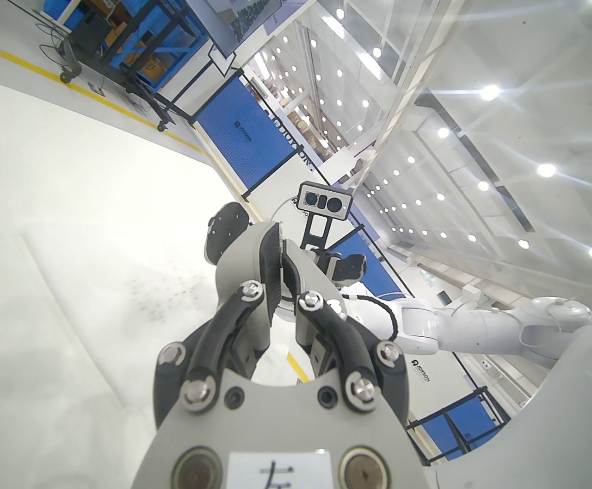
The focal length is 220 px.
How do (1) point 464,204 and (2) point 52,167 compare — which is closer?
(2) point 52,167

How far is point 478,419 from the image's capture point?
1.934 m

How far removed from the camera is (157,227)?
1.202ft

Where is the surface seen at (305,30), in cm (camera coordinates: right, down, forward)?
(38.0, -443.8, 433.0)

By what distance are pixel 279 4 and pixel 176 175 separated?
3013 millimetres

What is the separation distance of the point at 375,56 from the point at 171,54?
3574mm

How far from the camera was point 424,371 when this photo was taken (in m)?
3.375

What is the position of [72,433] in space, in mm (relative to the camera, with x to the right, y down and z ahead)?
(-164, 143, 148)

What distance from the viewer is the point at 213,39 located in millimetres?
2125

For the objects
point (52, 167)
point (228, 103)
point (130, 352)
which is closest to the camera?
point (130, 352)

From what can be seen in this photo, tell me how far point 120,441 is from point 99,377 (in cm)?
5.7

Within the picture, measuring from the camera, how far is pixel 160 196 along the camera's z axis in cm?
42.3

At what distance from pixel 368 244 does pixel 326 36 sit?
424.3cm

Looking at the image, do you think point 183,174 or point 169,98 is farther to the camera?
point 169,98

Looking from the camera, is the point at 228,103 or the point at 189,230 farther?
the point at 228,103

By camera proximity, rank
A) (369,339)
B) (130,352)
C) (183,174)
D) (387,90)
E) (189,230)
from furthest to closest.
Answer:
(387,90), (183,174), (189,230), (130,352), (369,339)

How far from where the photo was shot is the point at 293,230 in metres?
3.455

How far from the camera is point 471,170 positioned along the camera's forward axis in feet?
13.338

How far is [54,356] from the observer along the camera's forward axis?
0.546 ft

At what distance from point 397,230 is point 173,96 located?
20.035ft

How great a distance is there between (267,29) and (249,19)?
3.372 feet

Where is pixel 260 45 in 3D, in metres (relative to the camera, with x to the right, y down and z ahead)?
(-0.399, -3.001, 3.176)

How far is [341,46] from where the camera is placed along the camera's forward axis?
13.570ft
